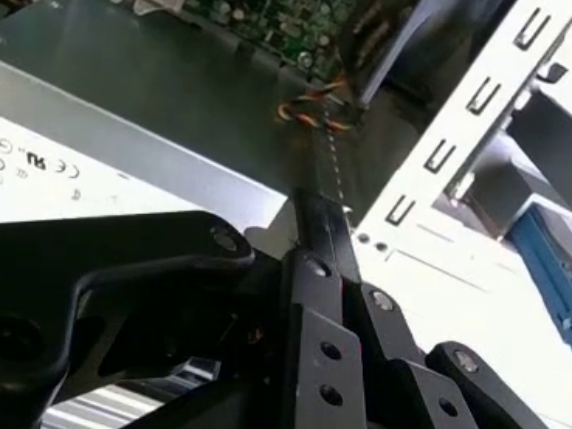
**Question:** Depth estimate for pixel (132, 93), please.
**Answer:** Around 22.3 cm

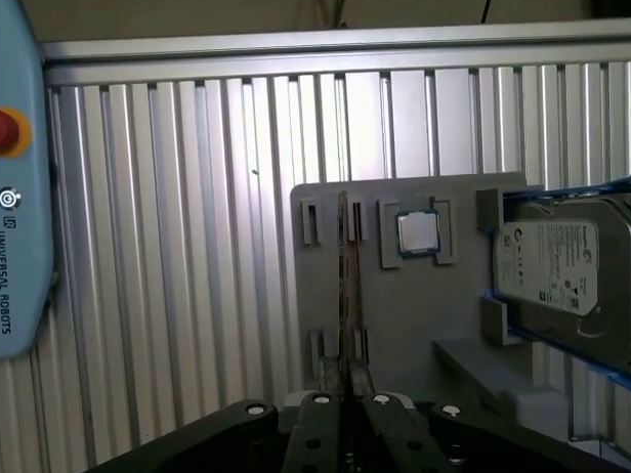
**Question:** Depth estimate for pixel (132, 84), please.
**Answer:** Around 33.9 cm

